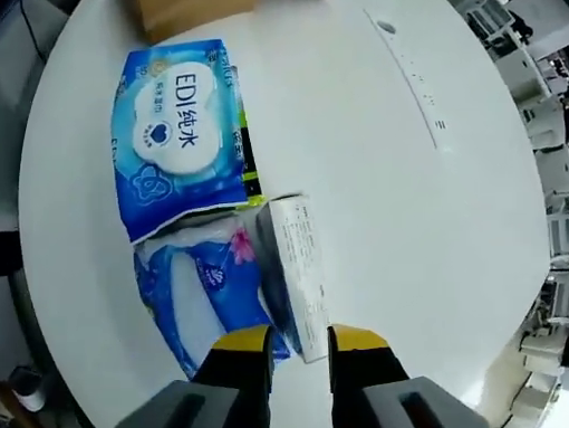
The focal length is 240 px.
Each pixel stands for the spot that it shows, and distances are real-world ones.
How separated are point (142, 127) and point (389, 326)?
31.1 centimetres

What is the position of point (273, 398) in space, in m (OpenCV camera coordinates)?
(-0.014, 0.186, 0.185)

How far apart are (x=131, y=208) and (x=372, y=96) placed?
28.8cm

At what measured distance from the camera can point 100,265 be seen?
0.167 metres

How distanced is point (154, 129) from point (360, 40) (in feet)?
1.034

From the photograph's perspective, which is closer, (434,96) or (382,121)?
(382,121)

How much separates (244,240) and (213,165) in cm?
6.0

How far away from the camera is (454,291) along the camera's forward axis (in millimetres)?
255

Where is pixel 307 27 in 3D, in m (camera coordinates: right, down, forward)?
(0.027, -0.265, 0.256)

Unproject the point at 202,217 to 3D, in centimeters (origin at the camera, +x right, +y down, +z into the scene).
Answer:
(-6.0, 0.2, 16.5)

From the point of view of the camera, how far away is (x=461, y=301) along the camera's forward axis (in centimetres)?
25.7

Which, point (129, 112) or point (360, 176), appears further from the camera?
point (360, 176)

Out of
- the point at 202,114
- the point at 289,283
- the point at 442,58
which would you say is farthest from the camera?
the point at 442,58

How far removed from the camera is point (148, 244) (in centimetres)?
14.5

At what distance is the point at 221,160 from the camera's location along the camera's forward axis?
169 mm

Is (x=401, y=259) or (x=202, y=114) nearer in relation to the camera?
(x=202, y=114)

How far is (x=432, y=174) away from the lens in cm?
26.6

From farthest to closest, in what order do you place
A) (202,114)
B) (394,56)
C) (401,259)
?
(394,56)
(401,259)
(202,114)

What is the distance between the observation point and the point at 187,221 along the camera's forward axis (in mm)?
159

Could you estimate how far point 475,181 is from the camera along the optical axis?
11.60 inches

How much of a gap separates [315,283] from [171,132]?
153 millimetres

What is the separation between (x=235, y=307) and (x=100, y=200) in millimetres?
166

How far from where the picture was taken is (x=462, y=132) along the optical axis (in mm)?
302
